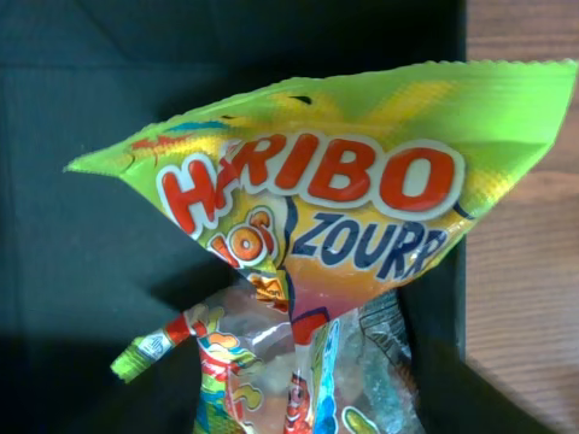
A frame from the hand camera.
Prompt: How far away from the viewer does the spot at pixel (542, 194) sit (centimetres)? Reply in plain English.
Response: The depth is 20.0 centimeters.

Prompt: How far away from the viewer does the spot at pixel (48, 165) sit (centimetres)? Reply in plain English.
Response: The depth is 18.0 centimeters.

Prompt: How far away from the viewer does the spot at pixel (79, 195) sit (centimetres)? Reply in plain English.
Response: The depth is 18.2 centimeters.

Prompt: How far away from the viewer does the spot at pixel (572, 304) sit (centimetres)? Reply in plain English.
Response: The depth is 20.5 centimeters.

